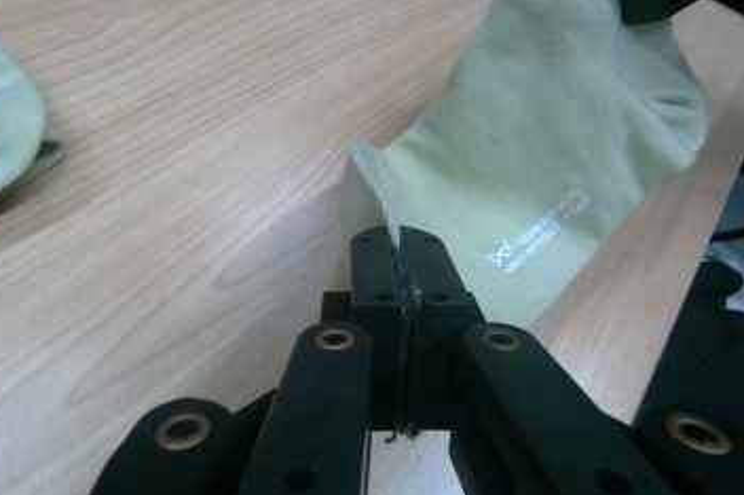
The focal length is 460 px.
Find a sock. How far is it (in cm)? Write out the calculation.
Position in the image: (559, 157)
Opposite edges: (450, 74), (613, 231)
Span in the image = √((613 - 450)² + (231 - 74)²) = 226 px
True span ≈ 7.4 cm
Depth = focal length · true span / span in the image = 460 · 7.4 / 226 = 15.1 cm
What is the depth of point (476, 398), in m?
0.066
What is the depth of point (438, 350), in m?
0.080
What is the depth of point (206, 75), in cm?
19.6
